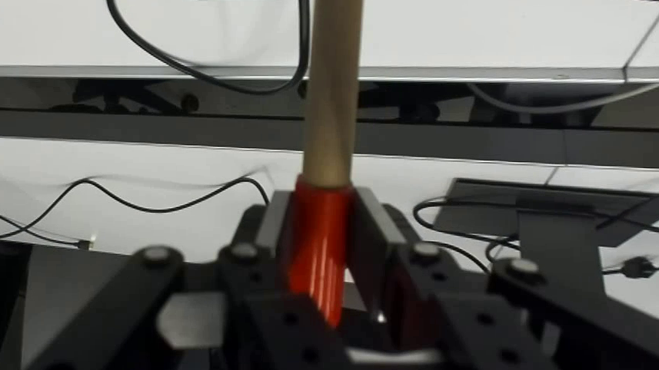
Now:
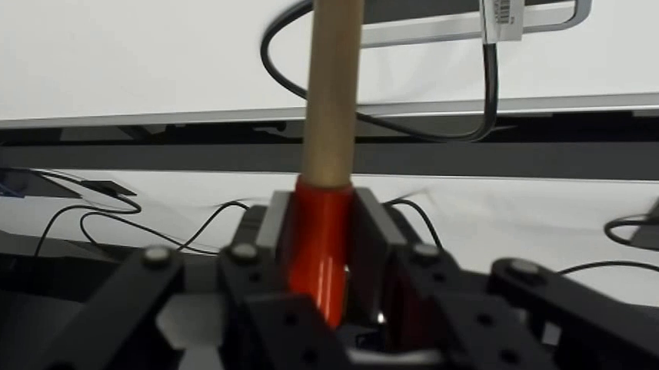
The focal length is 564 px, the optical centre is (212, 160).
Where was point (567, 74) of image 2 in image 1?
[380, 43]
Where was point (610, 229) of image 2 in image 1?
[417, 211]
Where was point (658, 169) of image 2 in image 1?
[454, 148]
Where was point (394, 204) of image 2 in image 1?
[240, 183]
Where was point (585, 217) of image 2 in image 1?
[399, 198]
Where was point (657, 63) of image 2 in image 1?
[448, 36]
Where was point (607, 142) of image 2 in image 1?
[417, 123]
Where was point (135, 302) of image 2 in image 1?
on the gripper
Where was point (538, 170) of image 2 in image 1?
[361, 147]
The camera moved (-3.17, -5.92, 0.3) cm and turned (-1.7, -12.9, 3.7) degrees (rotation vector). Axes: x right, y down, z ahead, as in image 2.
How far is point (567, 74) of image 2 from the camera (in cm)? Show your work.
In image 1: (380, 43)
Lens distortion: small
Corrected for the turn = (380, 43) rotated by (1.7, 12.9, -3.7) degrees = (523, -3)
Disparity in y = -3 − 74 = -77 px
Pixels from centre = -3 − 160 = -163 px
Depth = (focal length × move down − pixels from centre × move ahead) ÷ disparity = (564 × (-5.92) − (-163) × 0.3) ÷ (-77) = (-3338.88 − (-48.9)) ÷ (-77) = -3289.98 ÷ (-77) = 42.7 cm
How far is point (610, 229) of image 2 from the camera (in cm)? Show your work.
In image 1: (417, 211)
Lens distortion: small
Corrected for the turn = (417, 211) rotated by (1.7, 12.9, -3.7) degrees = (579, 180)
Disparity in y = 180 − 229 = -49 px
Pixels from centre = 180 − 160 = 20 px
Depth = (focal length × move down − pixels from centre × move ahead) ÷ disparity = (564 × (-5.92) − 20 × 0.3) ÷ (-49) = (-3338.88 − 6) ÷ (-49) = -3344.88 ÷ (-49) = 68.3 cm
